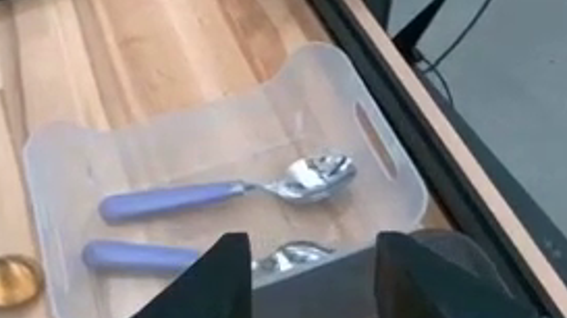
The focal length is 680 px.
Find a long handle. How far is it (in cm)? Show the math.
Pixel: (123, 208)
Edge pixels: (100, 211), (249, 186)
Apparent size = sqrt((249 - 100)**2 + (211 - 186)**2) = 151 px
True size ~ 9.8 cm
Distance = focal length * true size / apparent size = 680 * 9.8 / 151 = 44.1 cm
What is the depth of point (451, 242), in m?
0.334
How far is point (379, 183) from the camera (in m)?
0.412
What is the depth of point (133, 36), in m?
0.537
